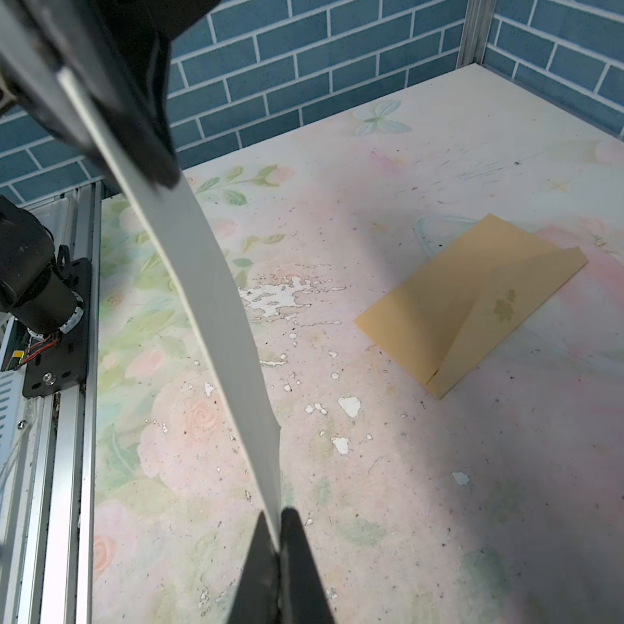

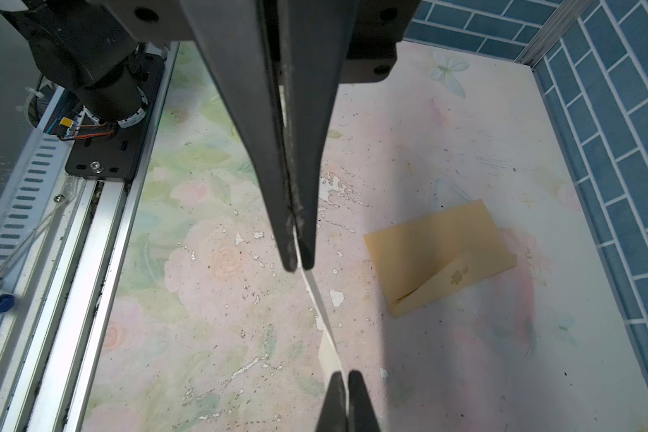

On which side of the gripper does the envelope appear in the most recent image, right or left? right
